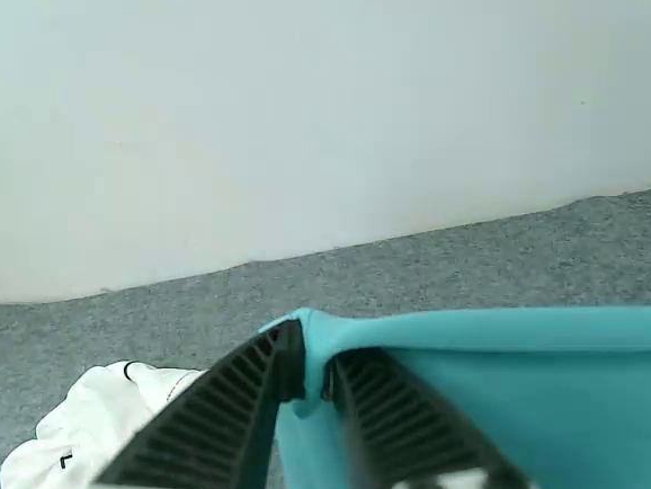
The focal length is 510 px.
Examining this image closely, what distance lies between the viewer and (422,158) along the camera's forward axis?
0.571 meters

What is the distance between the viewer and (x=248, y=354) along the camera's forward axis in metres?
0.117

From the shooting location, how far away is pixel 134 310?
601 mm

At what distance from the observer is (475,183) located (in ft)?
1.957

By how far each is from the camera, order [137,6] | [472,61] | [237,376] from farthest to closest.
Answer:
[472,61]
[137,6]
[237,376]

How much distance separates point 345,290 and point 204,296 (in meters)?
0.167

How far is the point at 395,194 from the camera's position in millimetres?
597

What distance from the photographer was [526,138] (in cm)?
56.6

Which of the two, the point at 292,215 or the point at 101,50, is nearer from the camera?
the point at 101,50

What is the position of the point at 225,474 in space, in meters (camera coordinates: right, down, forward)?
(-0.016, 0.037, 0.083)

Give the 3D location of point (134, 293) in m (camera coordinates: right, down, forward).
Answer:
(-0.232, 0.060, 0.625)

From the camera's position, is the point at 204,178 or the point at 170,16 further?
the point at 204,178

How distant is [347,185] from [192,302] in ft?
0.742

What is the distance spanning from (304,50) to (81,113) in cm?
22.8

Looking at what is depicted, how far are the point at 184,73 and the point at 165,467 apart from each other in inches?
18.51

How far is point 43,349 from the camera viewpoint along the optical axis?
0.573 meters

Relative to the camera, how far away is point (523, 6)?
0.483m
